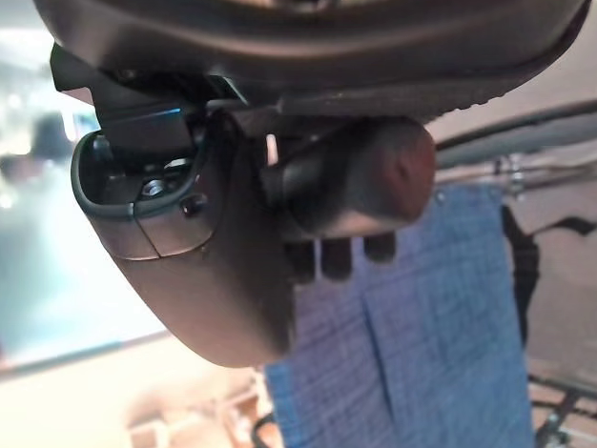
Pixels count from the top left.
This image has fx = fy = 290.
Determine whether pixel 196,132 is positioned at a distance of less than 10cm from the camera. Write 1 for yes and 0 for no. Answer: 1
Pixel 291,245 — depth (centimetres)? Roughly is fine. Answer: 10cm.
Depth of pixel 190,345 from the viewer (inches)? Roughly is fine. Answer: 4in.
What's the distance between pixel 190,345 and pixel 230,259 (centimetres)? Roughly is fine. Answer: 4cm.
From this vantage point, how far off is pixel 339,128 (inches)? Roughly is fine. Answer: 3in.
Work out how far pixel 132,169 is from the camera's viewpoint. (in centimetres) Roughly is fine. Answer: 7cm.
